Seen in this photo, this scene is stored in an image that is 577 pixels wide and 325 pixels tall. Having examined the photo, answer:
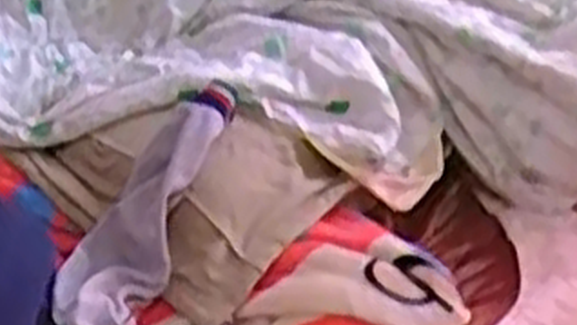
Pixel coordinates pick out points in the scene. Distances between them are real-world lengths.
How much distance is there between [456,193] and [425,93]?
5.70 inches

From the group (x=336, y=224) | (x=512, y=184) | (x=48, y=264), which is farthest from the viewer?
(x=512, y=184)

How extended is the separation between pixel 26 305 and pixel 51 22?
62.8cm

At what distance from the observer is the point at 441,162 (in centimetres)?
139.4

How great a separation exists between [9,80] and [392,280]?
601mm

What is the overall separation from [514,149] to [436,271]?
248mm

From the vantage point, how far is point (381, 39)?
1.437 m

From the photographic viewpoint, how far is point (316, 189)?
4.309 feet

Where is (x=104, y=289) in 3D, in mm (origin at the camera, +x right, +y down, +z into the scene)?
(-192, 133, 1183)

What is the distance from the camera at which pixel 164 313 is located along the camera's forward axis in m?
1.251

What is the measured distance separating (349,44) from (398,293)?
0.375 m

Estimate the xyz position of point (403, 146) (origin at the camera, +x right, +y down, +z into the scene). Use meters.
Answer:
(0.136, -0.020, 1.375)

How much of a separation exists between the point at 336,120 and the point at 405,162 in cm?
9.6

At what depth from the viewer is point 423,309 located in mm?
1222

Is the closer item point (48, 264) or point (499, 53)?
point (48, 264)

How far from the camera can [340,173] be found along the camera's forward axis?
1.339m

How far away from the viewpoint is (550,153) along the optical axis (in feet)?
4.634

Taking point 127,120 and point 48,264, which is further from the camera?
point 127,120

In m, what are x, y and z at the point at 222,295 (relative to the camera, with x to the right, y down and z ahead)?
(-0.071, 0.141, 1.218)

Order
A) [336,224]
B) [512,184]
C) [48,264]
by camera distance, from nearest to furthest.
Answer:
[48,264] → [336,224] → [512,184]

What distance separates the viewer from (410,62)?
1436mm

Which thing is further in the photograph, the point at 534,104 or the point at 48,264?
the point at 534,104

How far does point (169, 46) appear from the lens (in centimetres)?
148.3
